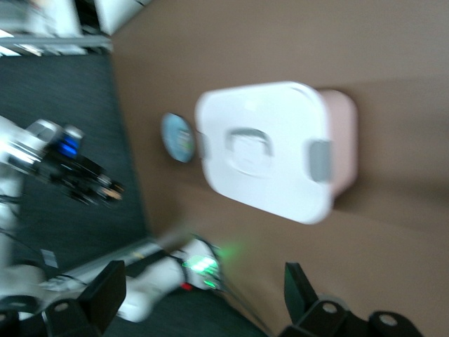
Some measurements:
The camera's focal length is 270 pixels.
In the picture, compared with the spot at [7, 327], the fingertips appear higher.
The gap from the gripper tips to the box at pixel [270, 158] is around 13 inches.
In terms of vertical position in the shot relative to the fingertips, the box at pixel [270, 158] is further up.
